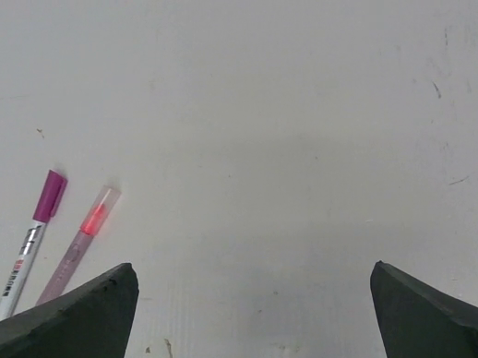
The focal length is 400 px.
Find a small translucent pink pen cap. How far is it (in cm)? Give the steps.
Location: (107, 198)
Edges: (86, 233), (113, 189)
Size in pixels = √((113 - 86)² + (233 - 189)²) = 52 px
Real size ≈ 3.9 cm
Distance = focal length · real size / size in pixels = 400 · 3.9 / 52 = 30.0 cm
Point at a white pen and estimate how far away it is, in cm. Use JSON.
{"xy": [55, 180], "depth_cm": 31.7}
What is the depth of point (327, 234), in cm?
27.7
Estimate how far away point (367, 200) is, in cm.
27.6
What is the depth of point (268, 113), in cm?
30.2
